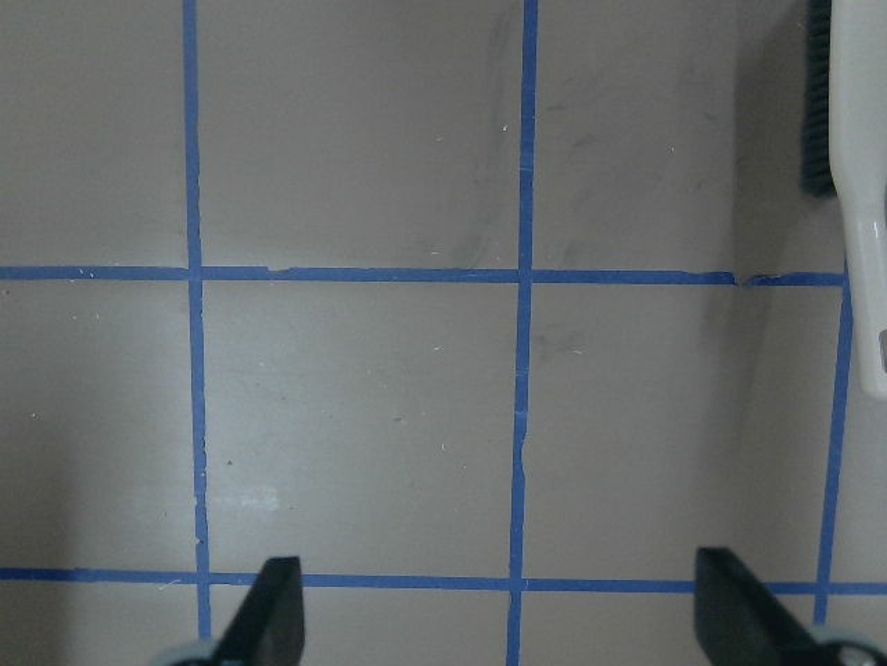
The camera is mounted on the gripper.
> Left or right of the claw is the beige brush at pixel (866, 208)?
Right.
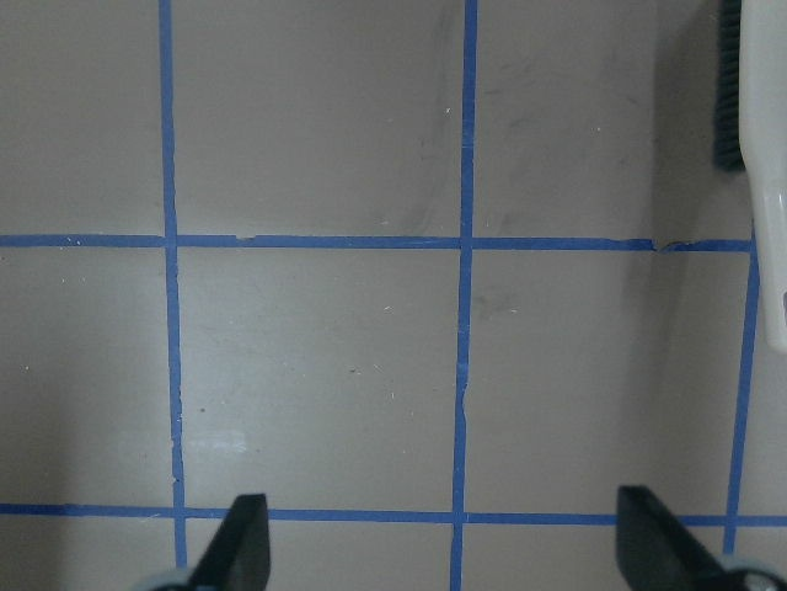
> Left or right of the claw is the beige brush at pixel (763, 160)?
Right.
